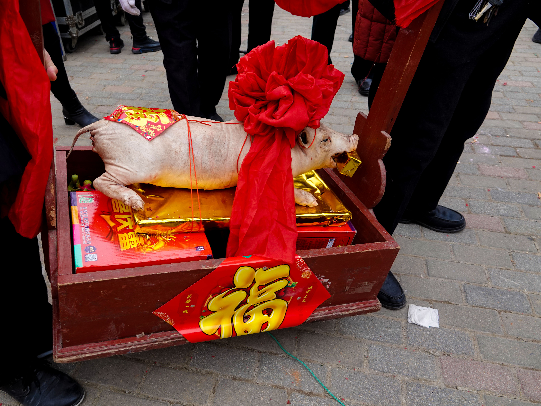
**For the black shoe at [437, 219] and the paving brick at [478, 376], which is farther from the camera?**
The black shoe

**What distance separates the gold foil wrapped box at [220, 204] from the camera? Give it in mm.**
~1048 millimeters

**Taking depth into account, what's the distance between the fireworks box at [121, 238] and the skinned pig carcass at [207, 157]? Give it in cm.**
~25.5 centimeters

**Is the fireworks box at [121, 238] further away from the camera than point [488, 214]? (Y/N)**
N

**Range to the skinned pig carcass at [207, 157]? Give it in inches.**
~39.9 inches

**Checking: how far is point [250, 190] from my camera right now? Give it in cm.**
~96.7 centimeters

